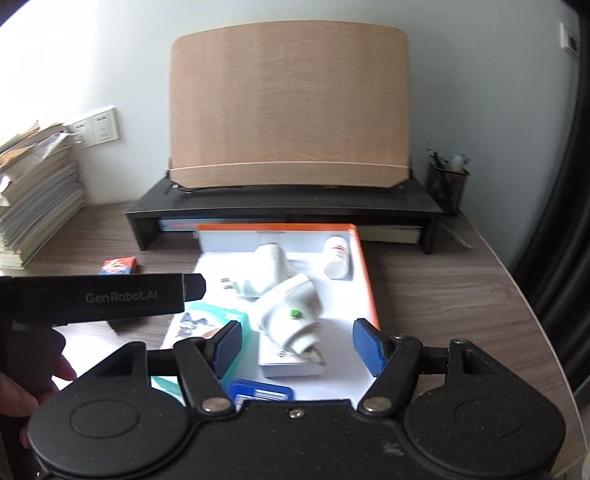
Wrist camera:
the white box @ x=291, y=364 z-depth	23.4 cm.
measured distance the point at x=97, y=108 to the pen holder @ x=446, y=181	79.9 cm.
d(the white box @ x=291, y=364, the point at x=453, y=56)	60.4 cm.
the point at x=97, y=108/the black monitor riser @ x=284, y=211 closer to camera	The black monitor riser @ x=284, y=211.
measured depth of the pen holder @ x=446, y=181	46.0 cm.
